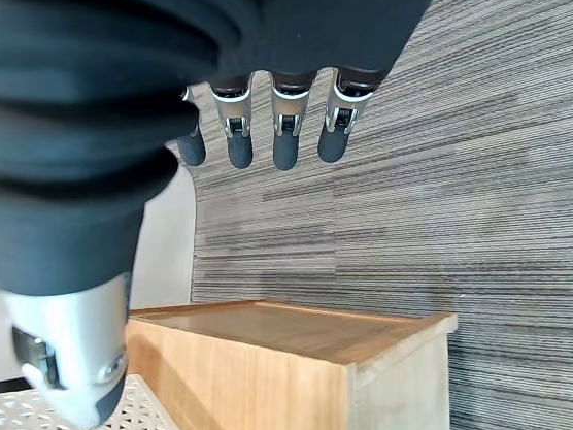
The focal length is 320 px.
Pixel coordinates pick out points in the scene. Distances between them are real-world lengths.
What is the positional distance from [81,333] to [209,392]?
8.78 inches

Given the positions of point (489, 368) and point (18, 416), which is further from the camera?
point (489, 368)

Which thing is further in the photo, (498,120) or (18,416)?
(498,120)

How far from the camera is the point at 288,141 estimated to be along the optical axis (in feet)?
0.547

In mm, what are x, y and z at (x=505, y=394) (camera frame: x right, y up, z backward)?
(307, -254, -471)

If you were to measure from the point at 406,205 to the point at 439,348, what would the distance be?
26.5 centimetres

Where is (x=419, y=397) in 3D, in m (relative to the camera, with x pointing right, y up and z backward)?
(0.129, -0.178, -0.320)

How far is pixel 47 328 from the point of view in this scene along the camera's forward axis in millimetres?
60

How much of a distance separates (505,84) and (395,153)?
18.0cm

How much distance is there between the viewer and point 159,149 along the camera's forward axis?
6.0 centimetres

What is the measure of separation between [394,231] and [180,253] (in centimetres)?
55.2

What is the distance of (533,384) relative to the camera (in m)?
0.457

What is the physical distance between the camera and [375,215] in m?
0.621

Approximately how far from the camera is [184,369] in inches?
10.58

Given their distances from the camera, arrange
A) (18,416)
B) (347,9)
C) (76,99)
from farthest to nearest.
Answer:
(18,416), (347,9), (76,99)

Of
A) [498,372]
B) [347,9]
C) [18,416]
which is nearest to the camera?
[347,9]

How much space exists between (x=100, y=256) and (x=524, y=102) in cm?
62.3

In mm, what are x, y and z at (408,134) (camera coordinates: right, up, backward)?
(214, 142, -608)

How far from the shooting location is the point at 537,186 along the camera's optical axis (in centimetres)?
49.4

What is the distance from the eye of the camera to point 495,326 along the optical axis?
0.492m

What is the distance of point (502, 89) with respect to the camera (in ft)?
1.765

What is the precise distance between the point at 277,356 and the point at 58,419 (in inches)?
7.10

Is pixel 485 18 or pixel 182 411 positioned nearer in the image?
pixel 182 411
